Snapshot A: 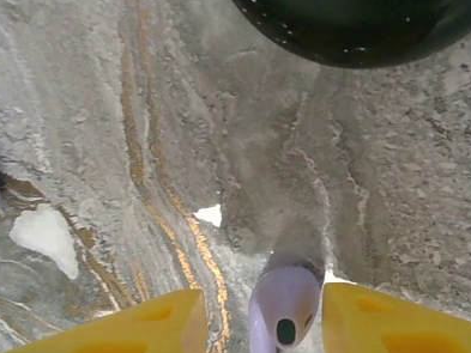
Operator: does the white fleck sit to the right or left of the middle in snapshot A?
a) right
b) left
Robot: b) left
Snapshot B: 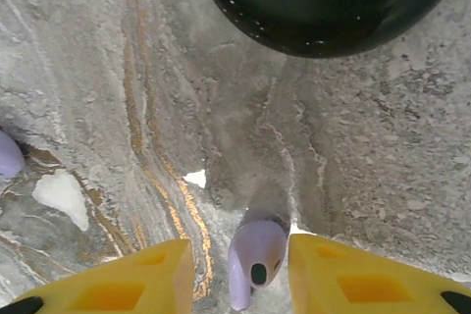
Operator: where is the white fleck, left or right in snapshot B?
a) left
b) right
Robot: a) left
